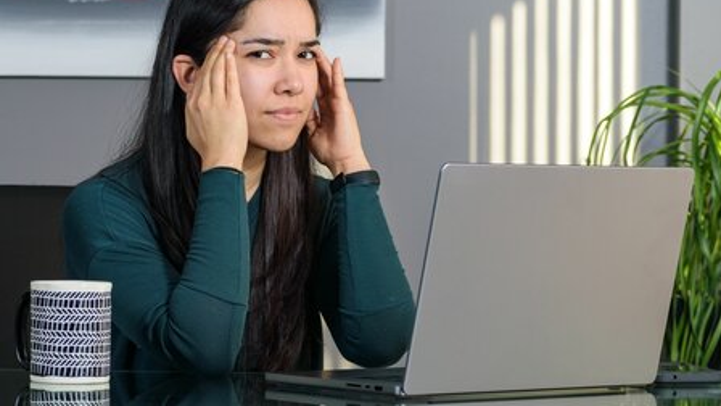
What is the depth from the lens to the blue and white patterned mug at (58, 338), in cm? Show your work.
Edge pixels: (63, 279), (63, 385)
True size across the view ≈ 10.9 cm
Apparent size = 385 - 279 = 106 px
Focal length ≈ 1960 px
Depth = focal length * true size / apparent size = 1960 * 10.9 / 106 = 201.5 cm
